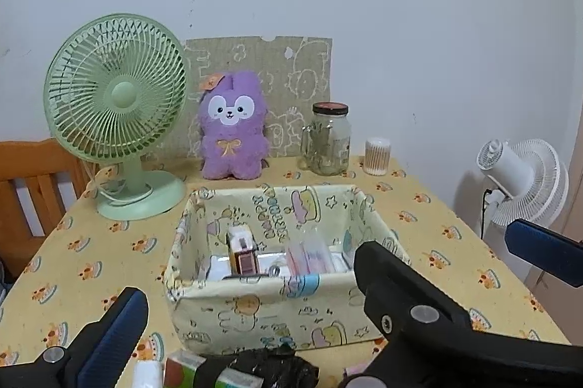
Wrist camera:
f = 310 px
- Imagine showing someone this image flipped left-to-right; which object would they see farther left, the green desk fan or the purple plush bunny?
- the purple plush bunny
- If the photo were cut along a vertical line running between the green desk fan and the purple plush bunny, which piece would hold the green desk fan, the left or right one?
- left
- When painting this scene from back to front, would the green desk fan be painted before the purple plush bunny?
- no
